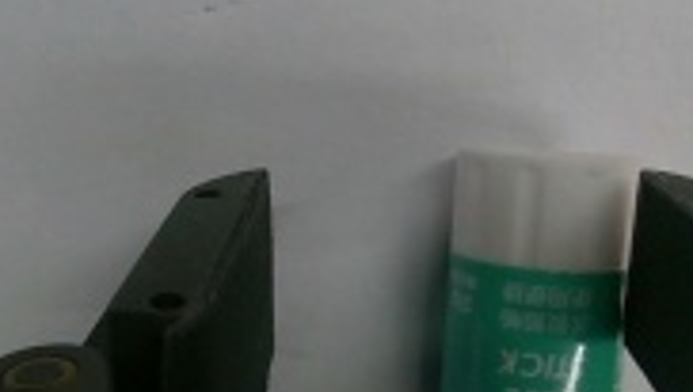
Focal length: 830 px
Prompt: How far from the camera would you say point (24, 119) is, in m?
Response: Approx. 0.108 m

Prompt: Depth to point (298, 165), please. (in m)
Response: Approx. 0.118 m

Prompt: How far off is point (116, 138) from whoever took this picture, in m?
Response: Approx. 0.111 m

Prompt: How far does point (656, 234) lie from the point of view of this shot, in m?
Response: Approx. 0.093 m

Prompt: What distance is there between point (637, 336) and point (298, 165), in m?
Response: Approx. 0.051 m

